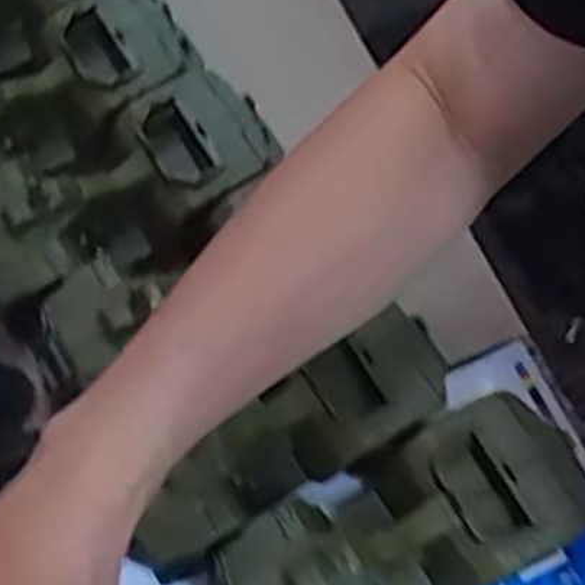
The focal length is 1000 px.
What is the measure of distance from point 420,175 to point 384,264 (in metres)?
0.036

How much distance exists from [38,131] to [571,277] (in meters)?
0.667

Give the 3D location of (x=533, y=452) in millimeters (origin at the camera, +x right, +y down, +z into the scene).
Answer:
(114, 76, 477)

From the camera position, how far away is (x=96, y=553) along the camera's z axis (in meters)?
0.330

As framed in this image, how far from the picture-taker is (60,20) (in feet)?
1.902

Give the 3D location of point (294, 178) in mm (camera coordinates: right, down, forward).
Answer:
(1, -43, 385)

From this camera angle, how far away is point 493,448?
0.480 metres

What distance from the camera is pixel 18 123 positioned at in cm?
56.6

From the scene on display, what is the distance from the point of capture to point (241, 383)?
0.373 metres

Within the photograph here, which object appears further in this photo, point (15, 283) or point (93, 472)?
point (15, 283)

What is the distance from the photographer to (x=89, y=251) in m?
0.548

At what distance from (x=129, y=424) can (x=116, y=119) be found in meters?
0.265

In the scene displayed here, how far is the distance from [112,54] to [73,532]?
321 mm

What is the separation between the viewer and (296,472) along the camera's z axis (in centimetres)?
51.9

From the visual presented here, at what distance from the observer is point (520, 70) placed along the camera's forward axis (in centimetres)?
36.4

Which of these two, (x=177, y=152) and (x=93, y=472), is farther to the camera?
(x=177, y=152)

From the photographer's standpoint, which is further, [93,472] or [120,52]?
[120,52]

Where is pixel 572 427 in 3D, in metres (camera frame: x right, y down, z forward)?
(0.151, 0.074, 0.549)

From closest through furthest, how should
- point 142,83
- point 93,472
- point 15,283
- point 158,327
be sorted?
1. point 93,472
2. point 158,327
3. point 15,283
4. point 142,83

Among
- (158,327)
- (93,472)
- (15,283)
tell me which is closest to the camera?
(93,472)

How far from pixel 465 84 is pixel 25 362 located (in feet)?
0.964

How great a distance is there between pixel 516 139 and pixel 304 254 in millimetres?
96

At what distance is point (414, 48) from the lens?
0.396 meters
